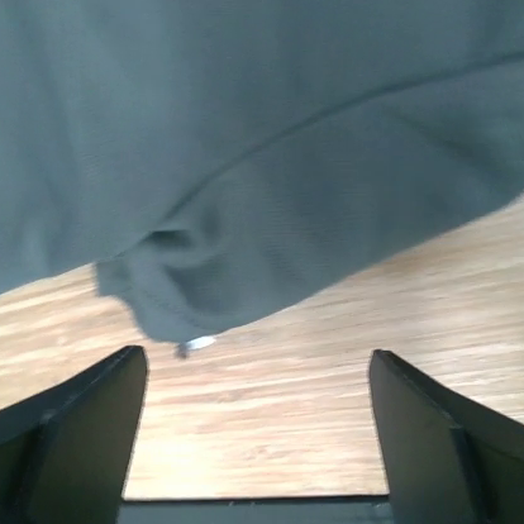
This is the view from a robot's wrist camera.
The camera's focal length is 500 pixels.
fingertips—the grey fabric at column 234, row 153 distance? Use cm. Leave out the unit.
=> 7.2
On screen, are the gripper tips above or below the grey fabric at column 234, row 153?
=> below
